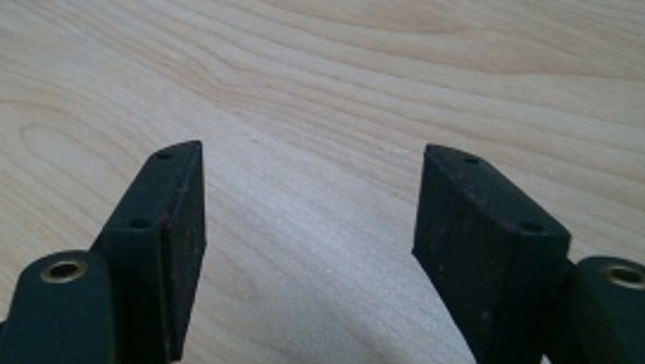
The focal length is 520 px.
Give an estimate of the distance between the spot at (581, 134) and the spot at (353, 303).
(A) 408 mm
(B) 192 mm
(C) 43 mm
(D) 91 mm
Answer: (D) 91 mm
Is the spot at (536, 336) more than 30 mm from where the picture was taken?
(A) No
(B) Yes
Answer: (B) Yes
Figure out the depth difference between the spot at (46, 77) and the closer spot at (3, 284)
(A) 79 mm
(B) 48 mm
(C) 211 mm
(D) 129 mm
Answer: (B) 48 mm
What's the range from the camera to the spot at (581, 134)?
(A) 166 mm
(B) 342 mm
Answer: (A) 166 mm
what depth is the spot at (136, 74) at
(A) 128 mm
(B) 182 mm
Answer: (B) 182 mm
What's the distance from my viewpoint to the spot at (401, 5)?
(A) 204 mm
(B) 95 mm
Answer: (A) 204 mm
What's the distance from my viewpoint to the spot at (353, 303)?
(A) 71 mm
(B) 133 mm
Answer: (B) 133 mm
